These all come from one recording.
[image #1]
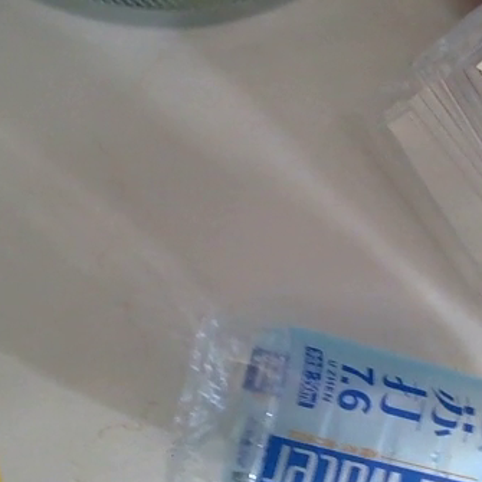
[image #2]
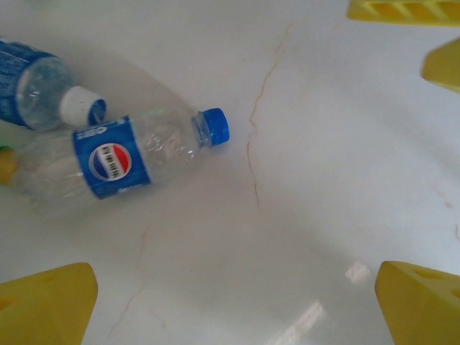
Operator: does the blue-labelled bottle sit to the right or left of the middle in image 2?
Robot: left
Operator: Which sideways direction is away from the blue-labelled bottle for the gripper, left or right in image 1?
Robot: left
